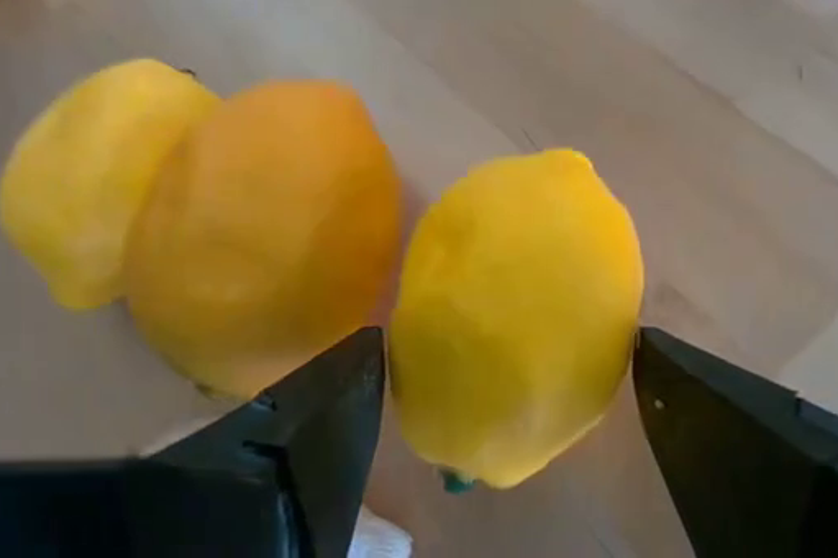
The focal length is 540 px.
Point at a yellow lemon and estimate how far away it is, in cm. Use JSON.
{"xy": [517, 314], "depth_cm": 9.3}
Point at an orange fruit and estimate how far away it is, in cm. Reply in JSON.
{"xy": [263, 232], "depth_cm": 10.5}
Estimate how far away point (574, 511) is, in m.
0.119
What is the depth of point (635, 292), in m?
0.101
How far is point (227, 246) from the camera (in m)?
0.105
